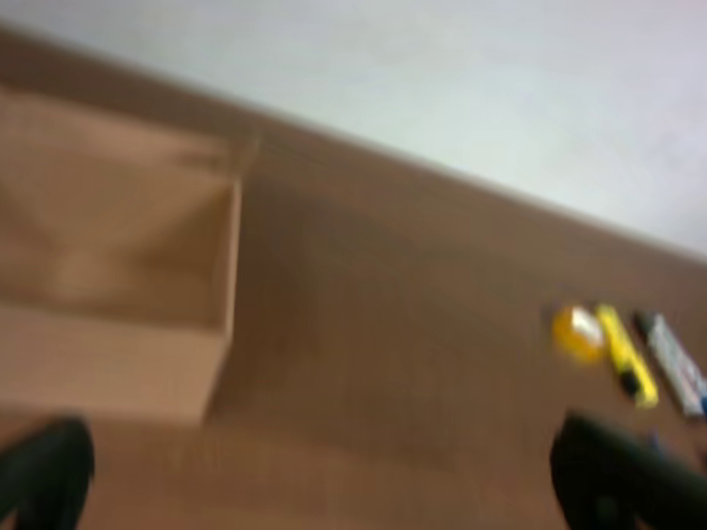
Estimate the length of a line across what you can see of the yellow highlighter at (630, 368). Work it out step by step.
Actual span ≈ 12.1 cm
Edges: (598, 305), (649, 406)
Apparent span = √((649 − 598)² + (406 − 305)²) = 113 px
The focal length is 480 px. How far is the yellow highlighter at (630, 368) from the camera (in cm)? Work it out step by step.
Distance from the camera = focal length × actual span ÷ apparent span = 480 × 12.1 ÷ 113 = 51.4 cm
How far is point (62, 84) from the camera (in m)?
0.50
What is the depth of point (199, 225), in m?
0.36
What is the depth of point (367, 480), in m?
0.33
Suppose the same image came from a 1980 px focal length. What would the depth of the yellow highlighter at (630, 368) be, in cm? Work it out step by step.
Distance from the camera = focal length × actual span ÷ apparent span = 1980 × 12.1 ÷ 113 = 212.0 cm
